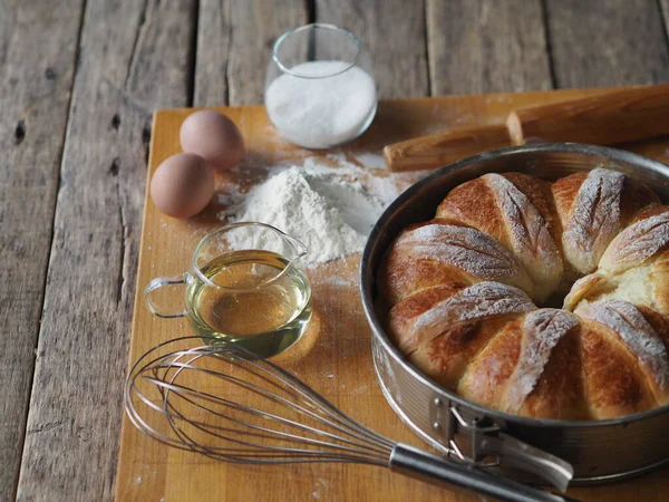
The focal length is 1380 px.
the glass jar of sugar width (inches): 3
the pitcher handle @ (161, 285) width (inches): 1
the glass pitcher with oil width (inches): 3
